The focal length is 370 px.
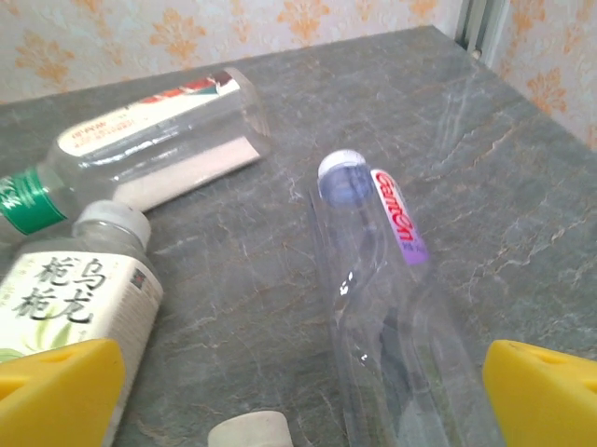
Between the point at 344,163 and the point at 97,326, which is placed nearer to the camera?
the point at 97,326

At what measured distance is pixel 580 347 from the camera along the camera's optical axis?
17.6 cm

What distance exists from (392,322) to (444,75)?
0.893 feet

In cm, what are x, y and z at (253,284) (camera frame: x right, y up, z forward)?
(-2.9, -3.8, 21.7)

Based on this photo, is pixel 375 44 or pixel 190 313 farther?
pixel 375 44

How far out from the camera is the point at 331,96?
35.0cm

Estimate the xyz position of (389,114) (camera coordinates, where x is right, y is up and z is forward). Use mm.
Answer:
(77, 94, 322)

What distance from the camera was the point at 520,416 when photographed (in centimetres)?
8.0

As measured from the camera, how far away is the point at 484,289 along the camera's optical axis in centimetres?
20.1

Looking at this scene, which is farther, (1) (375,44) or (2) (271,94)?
(1) (375,44)

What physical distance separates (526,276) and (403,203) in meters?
0.087

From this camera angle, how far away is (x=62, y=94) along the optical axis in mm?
411

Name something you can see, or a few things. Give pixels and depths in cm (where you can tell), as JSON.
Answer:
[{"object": "clear bottle", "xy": [383, 298]}, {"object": "white-labelled bottle", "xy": [75, 298], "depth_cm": 16.1}, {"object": "purple-labelled bottle", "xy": [383, 279], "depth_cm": 21.0}]

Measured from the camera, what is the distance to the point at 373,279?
0.691 feet

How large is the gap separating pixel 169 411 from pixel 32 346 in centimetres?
6.7

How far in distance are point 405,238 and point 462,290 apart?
0.064m

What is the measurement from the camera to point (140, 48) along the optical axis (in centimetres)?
39.8

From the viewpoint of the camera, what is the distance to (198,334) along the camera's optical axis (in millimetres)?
198
